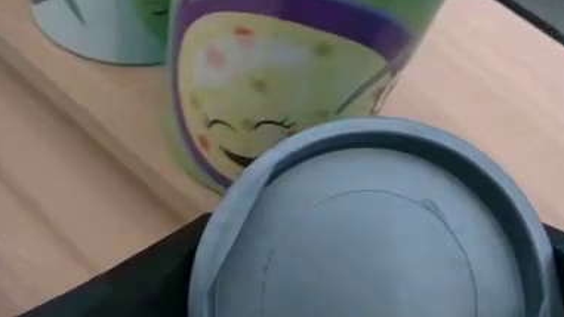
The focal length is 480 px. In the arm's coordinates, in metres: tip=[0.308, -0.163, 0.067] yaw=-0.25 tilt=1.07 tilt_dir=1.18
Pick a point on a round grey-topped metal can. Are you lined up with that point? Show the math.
Round grey-topped metal can: at (373, 305)
Spot straight below the gripper: (370, 228)
Gap right in the picture ≈ -0.006 m
Gap up in the picture ≈ -0.025 m
Picture right, in the arm's axes = (cos(yaw), sin(yaw)) = (cos(-0.25), sin(-0.25)) = (0.969, -0.247)
Picture up, in the arm's axes = (-sin(yaw), cos(yaw)) = (0.247, 0.969)
Move = gap right × picture right + gap up × picture up = -0.006 × (0.969, -0.247) + (-0.025) × (0.247, 0.969) = (-0.012, -0.023) m
Goal = tip + move = (0.308, -0.163) + (-0.012, -0.023) = (0.296, -0.186) m
Length of the move = √((-0.012)² + (-0.023)²) = 0.026 m
Lined up (within 0.02 m)? 0.026 ≥ 0.02, so no
